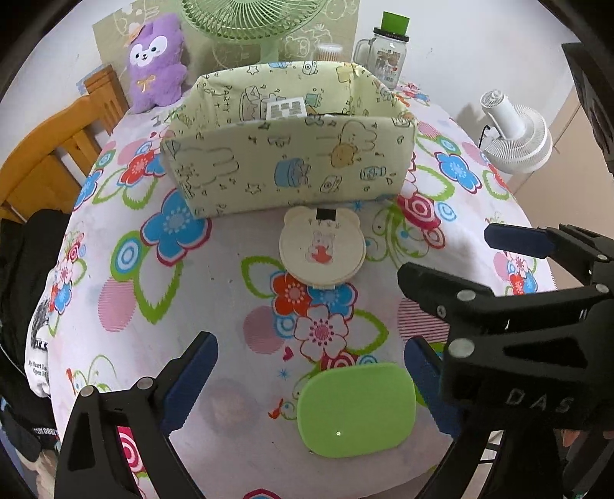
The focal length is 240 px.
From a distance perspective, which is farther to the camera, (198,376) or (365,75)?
(365,75)

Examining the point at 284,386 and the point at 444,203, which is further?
the point at 444,203

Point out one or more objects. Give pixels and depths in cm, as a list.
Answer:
- green flat case [356, 408]: 14.8 cm
- bear-shaped compact [322, 250]: 19.4 cm
- patterned box [291, 169]: 17.0 cm
- bench [215, 307]: 17.9 cm
- remote control [287, 109]: 21.2 cm

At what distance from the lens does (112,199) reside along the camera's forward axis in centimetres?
22.1

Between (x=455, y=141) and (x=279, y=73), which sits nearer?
(x=279, y=73)

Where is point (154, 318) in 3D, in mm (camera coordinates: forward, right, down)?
(170, -135, 44)

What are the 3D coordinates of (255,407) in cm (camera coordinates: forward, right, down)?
(15.0, -4.0, 10.3)

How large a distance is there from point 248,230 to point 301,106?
0.488ft

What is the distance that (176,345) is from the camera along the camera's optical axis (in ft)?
0.535

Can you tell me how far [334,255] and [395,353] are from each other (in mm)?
95

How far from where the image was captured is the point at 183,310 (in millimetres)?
175

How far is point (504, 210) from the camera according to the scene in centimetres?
25.1

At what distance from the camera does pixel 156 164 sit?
0.246 meters

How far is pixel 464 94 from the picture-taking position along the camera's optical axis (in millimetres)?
492

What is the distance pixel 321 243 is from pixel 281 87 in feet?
0.649

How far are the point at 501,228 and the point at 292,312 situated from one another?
0.171 meters

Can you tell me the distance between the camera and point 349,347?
172mm

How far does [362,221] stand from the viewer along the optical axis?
0.220 m
